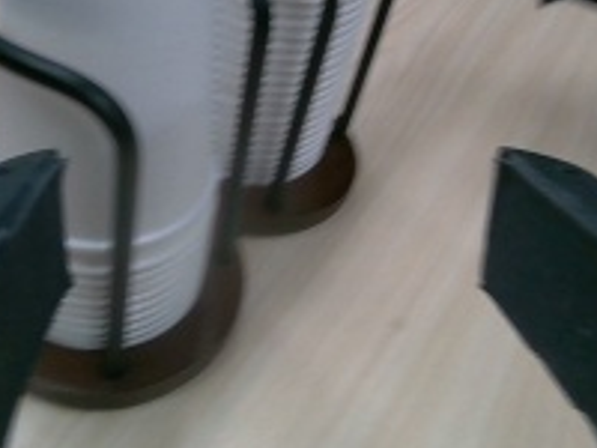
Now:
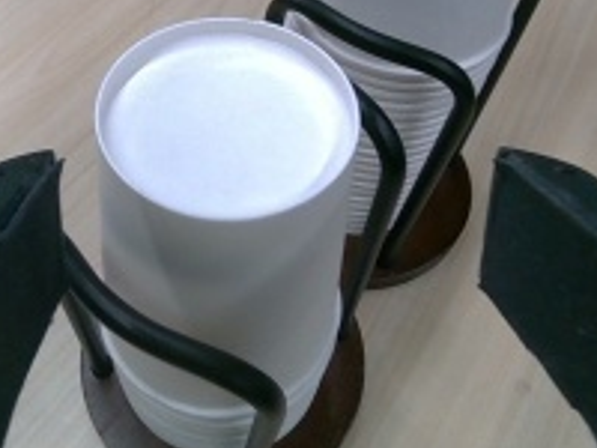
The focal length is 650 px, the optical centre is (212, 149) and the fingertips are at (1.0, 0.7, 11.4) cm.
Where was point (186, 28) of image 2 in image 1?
out of view
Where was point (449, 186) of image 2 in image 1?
[337, 157]
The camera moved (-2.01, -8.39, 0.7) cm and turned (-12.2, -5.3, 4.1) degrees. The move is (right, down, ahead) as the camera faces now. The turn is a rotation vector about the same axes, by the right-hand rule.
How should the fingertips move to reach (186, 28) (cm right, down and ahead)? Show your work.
Same point in image 1: out of view, so can't triangulate
Estimated depth ≈ 14.5 cm
Right of the camera = (x - centre x) · depth / focal length = (186 - 212) · 14.5 / 650 = -0.6 cm
Down from the camera = (y - centre y) · depth / focal length = (28 - 149) · 14.5 / 650 = -2.7 cm
Offset = (right, down, depth) - fingertips = (-0.6, -2.7, 14.5) - (1.0, 0.7, 11.4) = (-1.6, -3.4, 3.1) cm
Would the fingertips close on that exact spot? no
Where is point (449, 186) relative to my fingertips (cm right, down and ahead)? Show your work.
Same point in image 1: (337, 157)
Lens distortion: small
With the camera's turn undone = (337, 157) rotated by (12.2, 5.3, -4.1) degrees = (400, 4)
Disparity in y = 4 - 186 = -182 px
Pixels from centre = 4 - 149 = -145 px
Depth = (focal length · move down - pixels from centre · move ahead) / disparity = (650 · (-8.39) - (-145) · 0.7) / (-182) = (-5453.5 - (-101.5)) / (-182) = -5352 / (-182) = 29.4 cm
Right of the camera = (x - centre x) · depth / focal length = (449 - 212) · 29.4 / 650 = 10.7 cm
Down from the camera = (y - centre y) · depth / focal length = (186 - 149) · 29.4 / 650 = 1.7 cm
Offset = (right, down, depth) - fingertips = (10.7, 1.7, 29.4) - (1.0, 0.7, 11.4) = (9.7, 1.0, 18.0) cm
Would the fingertips close on that exact spot? no
